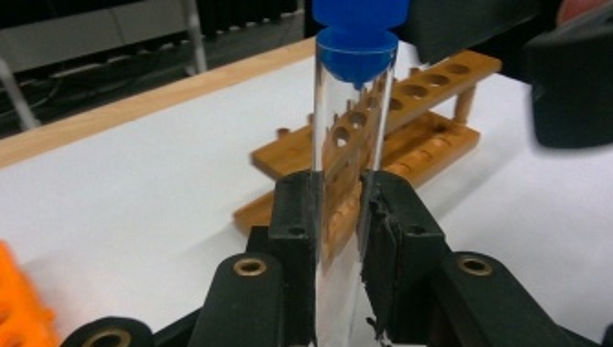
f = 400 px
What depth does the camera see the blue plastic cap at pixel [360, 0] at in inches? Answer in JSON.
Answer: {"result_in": 2.1}
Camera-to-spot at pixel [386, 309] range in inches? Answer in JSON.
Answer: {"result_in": 3.1}
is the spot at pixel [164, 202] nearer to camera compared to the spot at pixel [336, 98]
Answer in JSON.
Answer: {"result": false}
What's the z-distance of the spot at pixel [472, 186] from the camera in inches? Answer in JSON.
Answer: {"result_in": 13.6}
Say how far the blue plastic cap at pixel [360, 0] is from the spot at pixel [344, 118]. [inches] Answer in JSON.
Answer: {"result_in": 0.7}
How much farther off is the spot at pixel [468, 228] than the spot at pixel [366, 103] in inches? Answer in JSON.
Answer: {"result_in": 9.6}
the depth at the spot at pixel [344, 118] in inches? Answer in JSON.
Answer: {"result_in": 2.5}
